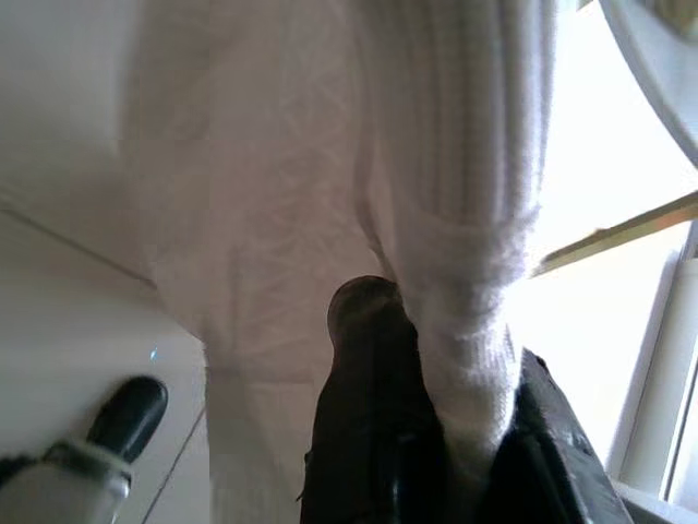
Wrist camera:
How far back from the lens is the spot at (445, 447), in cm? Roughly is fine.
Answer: 6
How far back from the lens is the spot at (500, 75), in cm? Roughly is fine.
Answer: 6
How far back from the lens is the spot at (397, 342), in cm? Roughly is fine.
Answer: 6
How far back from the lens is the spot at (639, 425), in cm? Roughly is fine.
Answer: 91
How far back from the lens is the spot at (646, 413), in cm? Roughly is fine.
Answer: 91
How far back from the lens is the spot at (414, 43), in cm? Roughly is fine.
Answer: 6
